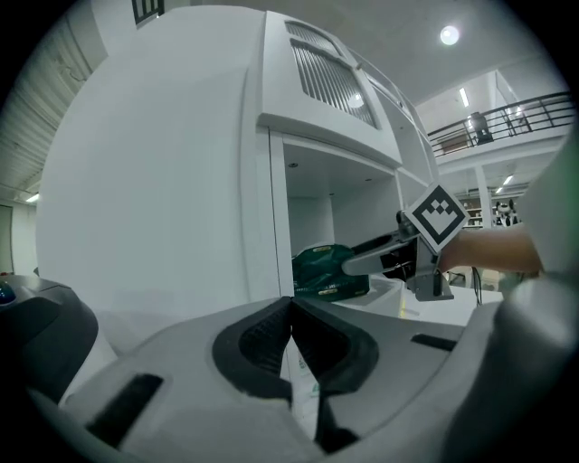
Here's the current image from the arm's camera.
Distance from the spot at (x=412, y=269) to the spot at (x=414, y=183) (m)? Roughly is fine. Around 0.32 m
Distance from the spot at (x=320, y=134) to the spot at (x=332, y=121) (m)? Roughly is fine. Around 0.03 m
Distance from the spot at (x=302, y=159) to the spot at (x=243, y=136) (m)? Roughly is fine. Around 0.09 m
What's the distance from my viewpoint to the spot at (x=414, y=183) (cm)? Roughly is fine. Around 32 cm
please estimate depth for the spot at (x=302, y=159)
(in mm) Around 177 mm
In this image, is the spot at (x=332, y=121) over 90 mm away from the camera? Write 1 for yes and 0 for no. 1
